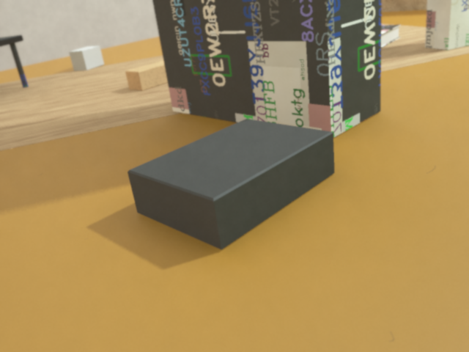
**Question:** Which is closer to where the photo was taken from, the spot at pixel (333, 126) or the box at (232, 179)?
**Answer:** The box at (232, 179)

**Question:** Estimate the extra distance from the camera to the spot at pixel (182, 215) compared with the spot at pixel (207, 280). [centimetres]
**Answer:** 2.7 centimetres

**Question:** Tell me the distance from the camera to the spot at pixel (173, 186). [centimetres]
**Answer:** 18.7 centimetres

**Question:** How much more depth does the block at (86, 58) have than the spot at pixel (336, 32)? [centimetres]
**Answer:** 42.1 centimetres

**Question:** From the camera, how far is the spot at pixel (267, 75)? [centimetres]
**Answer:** 29.7 centimetres

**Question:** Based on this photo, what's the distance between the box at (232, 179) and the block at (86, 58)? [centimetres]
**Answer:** 57.4 centimetres

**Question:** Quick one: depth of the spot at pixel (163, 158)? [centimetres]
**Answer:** 21.8 centimetres

